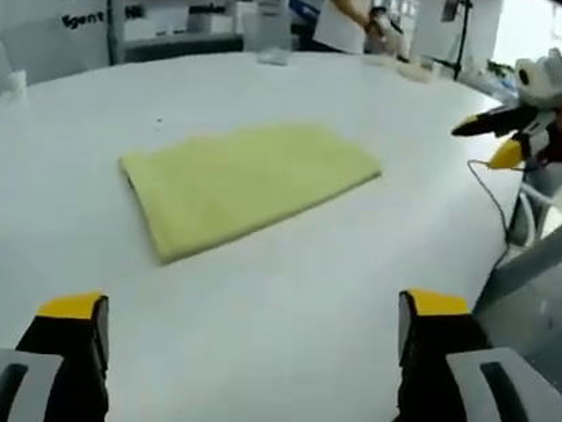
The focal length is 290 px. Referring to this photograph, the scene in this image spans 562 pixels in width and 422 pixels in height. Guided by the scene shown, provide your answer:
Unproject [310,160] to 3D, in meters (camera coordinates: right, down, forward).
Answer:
(0.047, -0.079, 0.453)

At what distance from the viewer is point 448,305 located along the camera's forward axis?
0.092 m

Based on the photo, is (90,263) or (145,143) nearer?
(90,263)

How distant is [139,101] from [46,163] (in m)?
0.305

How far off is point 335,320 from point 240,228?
0.476ft

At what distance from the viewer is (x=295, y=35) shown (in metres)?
2.291

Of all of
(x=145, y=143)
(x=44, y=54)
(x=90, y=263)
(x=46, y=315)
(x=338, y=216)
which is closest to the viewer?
(x=46, y=315)

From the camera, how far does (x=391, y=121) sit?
666 mm

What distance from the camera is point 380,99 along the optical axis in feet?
2.685

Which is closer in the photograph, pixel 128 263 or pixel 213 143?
pixel 128 263

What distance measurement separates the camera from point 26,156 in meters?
0.358

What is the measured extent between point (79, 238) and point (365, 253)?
0.326 m

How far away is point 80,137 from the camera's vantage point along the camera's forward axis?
1.402ft

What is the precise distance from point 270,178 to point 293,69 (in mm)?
752

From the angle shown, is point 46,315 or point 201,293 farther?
point 201,293

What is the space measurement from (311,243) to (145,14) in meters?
2.396

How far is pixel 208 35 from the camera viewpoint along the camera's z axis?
1966 millimetres

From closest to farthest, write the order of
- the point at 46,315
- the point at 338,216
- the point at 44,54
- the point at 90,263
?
the point at 46,315 < the point at 90,263 < the point at 338,216 < the point at 44,54

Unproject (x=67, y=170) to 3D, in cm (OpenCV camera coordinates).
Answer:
(-32.7, -5.1, 35.3)

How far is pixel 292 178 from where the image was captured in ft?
1.354

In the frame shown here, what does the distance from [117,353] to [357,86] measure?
0.992m

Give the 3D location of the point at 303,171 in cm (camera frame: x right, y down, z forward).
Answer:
(3.4, -5.8, 42.8)

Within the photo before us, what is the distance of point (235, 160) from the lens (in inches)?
16.82
